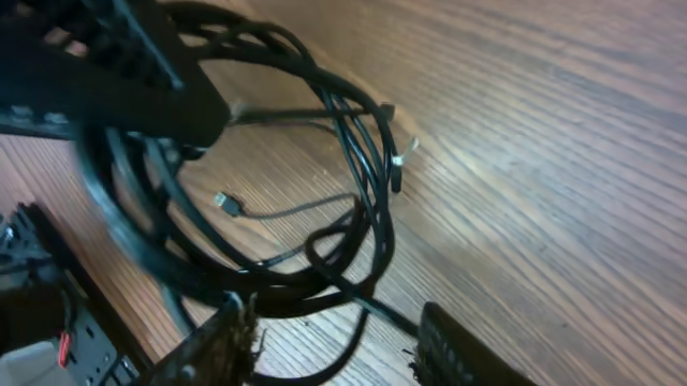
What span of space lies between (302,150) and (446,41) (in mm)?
153

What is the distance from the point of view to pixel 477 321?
10.43 inches

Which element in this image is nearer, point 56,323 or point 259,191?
point 259,191

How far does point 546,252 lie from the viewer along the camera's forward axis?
251 millimetres

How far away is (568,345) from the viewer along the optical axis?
0.24 metres

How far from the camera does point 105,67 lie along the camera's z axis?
0.08 meters

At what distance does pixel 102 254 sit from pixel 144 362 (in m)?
0.14

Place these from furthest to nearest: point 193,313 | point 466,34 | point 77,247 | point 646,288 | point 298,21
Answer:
point 77,247
point 193,313
point 298,21
point 466,34
point 646,288

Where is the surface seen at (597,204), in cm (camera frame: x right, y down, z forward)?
(17.9, 0.9, 24.1)

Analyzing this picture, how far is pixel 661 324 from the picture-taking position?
0.743 feet

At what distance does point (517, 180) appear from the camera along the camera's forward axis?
259 mm

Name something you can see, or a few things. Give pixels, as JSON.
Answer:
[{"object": "looped cables", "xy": [360, 214]}]

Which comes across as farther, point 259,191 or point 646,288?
point 259,191

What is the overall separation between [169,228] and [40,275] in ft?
1.39

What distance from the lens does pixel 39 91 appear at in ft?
0.22

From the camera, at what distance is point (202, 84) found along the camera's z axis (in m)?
0.10

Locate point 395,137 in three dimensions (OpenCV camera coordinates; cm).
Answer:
(4.6, -4.5, 29.2)

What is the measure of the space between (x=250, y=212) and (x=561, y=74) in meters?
0.28
